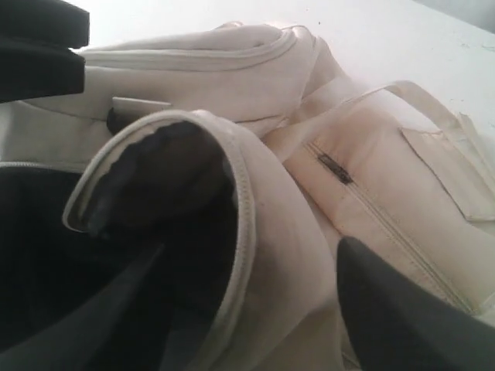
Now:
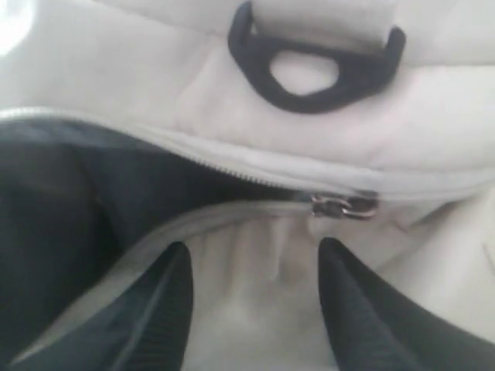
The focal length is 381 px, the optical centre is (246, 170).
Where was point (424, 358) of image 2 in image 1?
on the gripper
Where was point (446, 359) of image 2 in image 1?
on the gripper
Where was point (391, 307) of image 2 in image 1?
on the gripper
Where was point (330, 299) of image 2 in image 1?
on the gripper
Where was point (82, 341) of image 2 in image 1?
on the gripper
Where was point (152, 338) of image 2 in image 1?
on the gripper
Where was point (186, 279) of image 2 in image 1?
on the gripper
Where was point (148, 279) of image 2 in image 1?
on the gripper
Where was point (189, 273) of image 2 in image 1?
on the gripper
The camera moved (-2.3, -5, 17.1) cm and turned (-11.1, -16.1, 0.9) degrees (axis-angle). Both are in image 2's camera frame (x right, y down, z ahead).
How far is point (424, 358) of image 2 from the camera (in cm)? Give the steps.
Same point in image 1: it moves with the camera, so can't triangulate
Depth by eye ≈ 5.9 cm
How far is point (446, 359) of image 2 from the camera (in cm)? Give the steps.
Same point in image 1: it moves with the camera, so can't triangulate
Depth by eye ≈ 5.8 cm
